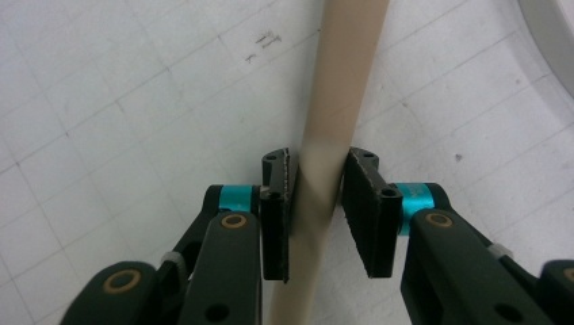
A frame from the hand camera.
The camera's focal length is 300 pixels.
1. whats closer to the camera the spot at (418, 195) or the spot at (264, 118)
The spot at (418, 195).
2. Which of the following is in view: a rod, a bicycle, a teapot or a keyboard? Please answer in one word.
Rod
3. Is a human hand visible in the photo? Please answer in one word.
No
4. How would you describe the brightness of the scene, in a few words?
Fairly bright, with soft shadows.
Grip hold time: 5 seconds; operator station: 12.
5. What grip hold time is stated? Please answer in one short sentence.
The stated grip hold time is 5 seconds.
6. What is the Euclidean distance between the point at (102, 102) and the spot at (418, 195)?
4.6 in.
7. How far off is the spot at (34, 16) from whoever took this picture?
4.6 in.
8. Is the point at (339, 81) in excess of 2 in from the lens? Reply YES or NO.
YES.
